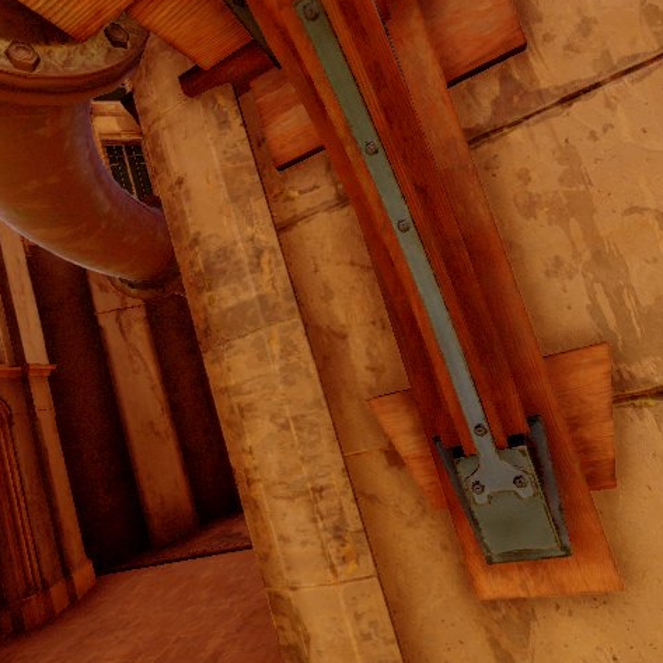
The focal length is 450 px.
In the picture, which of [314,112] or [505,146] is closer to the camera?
[314,112]

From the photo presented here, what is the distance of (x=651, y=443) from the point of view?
1.03m

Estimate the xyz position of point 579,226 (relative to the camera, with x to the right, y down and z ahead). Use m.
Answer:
(0.57, -0.24, 1.06)

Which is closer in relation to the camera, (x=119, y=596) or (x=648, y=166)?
(x=648, y=166)

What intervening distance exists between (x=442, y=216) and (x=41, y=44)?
983mm

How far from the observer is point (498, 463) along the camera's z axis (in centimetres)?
100

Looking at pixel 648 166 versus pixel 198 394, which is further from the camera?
pixel 198 394

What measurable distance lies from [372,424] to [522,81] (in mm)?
944

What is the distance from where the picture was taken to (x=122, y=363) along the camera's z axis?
428 inches

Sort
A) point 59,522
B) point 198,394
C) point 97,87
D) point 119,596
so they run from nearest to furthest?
point 97,87 → point 119,596 → point 59,522 → point 198,394

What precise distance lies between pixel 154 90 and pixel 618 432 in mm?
1583

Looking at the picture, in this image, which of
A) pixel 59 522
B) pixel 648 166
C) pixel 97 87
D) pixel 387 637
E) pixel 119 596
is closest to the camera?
pixel 648 166

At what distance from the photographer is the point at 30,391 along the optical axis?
881 cm

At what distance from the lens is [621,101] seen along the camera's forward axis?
1022 mm

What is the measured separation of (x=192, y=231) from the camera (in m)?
1.33

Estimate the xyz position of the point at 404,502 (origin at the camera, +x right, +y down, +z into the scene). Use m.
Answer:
(0.19, 0.46, 1.23)

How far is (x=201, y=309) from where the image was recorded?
1341 millimetres

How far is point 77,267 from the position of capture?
11167 millimetres

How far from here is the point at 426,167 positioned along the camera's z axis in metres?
0.93

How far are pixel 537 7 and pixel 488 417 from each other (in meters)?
0.98

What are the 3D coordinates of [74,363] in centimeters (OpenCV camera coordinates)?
(-630, 79, 1072)

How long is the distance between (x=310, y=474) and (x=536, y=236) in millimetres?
831

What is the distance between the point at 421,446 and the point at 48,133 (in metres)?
1.44
